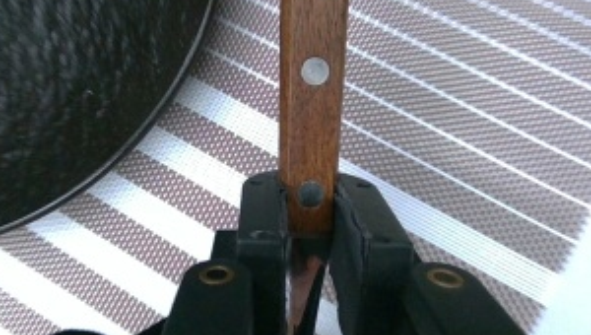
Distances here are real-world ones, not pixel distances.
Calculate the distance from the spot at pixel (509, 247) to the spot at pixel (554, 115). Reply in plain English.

Just about 2.0 in.

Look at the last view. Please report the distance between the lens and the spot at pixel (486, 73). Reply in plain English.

6.3 in.

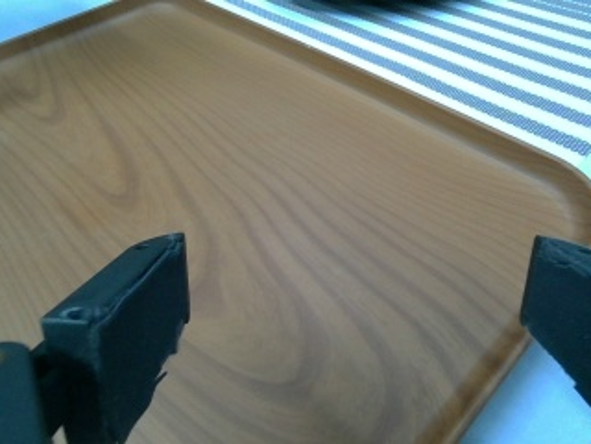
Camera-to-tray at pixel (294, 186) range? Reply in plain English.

The camera is 7.5 in from the tray at pixel (294, 186).

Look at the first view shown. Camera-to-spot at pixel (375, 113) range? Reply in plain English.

It's roughly 6.3 in from the lens.

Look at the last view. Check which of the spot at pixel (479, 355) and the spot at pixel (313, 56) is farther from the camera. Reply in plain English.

Looks like the spot at pixel (313, 56).

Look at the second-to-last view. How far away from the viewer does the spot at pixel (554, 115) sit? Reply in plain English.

Roughly 6.2 in from the viewpoint.

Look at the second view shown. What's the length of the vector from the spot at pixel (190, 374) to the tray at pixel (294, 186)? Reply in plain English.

Approximately 3.7 in.

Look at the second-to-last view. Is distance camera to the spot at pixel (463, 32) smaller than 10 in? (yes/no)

Yes

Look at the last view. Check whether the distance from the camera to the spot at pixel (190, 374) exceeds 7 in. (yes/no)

No

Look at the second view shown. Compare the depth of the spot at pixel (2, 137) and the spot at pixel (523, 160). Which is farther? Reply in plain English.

The spot at pixel (2, 137), it's more distant.

